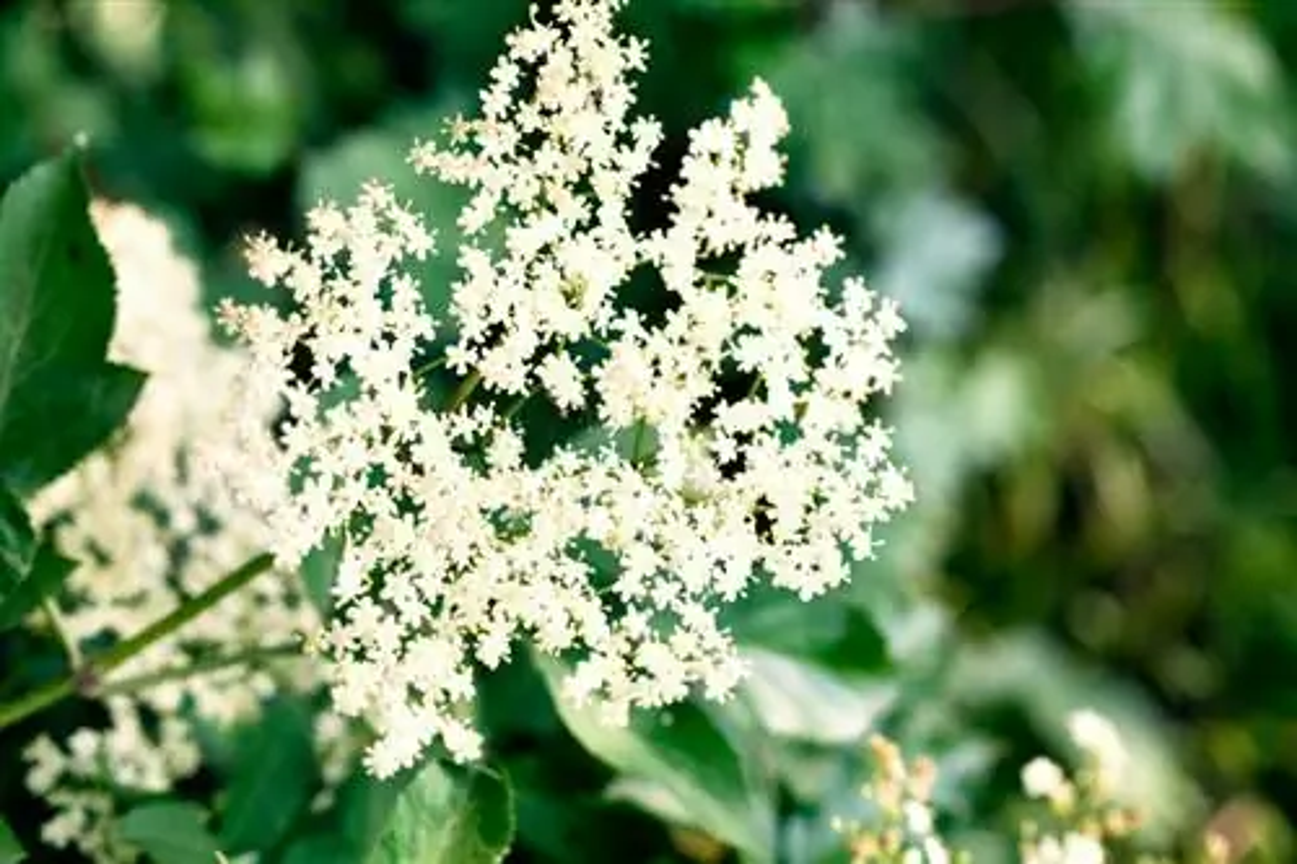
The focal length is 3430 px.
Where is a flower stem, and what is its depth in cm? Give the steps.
Pixel: (195, 670)
Edge pixels: (94, 694), (299, 647)
Size in the image = sqrt((299 - 94)^2 + (694 - 647)^2) = 210 px
Physical size: about 3.8 cm
Depth = focal length * physical size / size in the image = 3430 * 3.8 / 210 = 62.1 cm
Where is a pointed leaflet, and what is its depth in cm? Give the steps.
Pixel: (678, 766)
Edge pixels: (540, 668), (774, 828)
Size in the image = sqrt((774 - 540)^2 + (828 - 668)^2) = 283 px
Physical size: about 5.2 cm
Depth = focal length * physical size / size in the image = 3430 * 5.2 / 283 = 63.0 cm
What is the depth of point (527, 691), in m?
0.695
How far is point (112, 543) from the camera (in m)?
0.692
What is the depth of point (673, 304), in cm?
59.1
